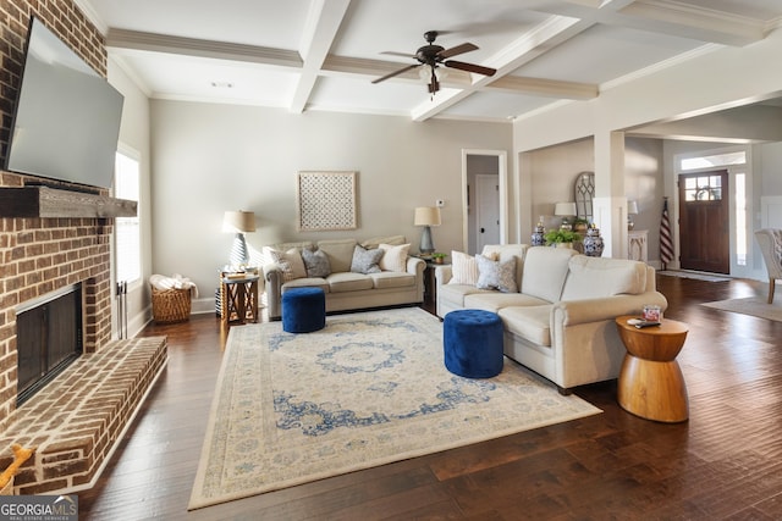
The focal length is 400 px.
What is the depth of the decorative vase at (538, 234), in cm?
497.7
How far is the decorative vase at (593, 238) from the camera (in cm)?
435.9
